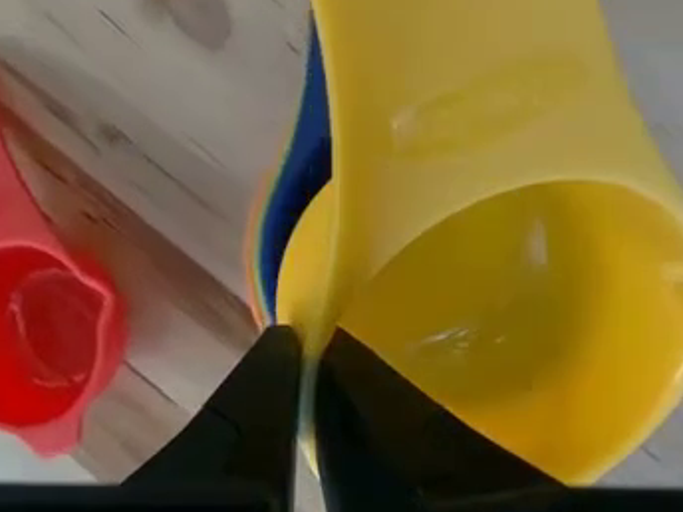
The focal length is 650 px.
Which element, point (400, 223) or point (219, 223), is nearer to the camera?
point (400, 223)

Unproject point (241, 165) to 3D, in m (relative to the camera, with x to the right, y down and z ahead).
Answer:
(-0.033, -0.029, 0.206)

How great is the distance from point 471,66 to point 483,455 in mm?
60

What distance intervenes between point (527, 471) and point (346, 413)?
2.2cm

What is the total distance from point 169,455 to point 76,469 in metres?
0.190

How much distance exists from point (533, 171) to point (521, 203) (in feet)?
0.114

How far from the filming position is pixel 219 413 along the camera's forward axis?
7.2 cm

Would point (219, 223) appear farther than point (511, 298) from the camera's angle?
Yes

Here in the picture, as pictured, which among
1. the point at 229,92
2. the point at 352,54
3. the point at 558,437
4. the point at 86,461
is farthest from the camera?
the point at 86,461

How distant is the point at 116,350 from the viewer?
0.634ft

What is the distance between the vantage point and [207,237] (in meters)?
0.209

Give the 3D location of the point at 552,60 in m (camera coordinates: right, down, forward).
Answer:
(0.033, -0.031, 0.107)

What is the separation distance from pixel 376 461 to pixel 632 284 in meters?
0.087

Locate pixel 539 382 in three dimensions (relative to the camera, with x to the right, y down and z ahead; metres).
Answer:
(0.040, 0.026, 0.139)

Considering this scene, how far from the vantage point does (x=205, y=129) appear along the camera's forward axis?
0.673ft

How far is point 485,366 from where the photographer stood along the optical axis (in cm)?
14.1

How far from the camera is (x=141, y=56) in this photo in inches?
8.04

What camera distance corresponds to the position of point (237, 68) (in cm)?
20.2

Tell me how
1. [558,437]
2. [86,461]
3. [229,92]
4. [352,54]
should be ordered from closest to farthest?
1. [352,54]
2. [558,437]
3. [229,92]
4. [86,461]

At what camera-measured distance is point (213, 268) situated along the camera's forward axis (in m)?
0.211

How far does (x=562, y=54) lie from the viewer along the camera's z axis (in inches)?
4.26

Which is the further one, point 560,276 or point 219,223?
point 219,223
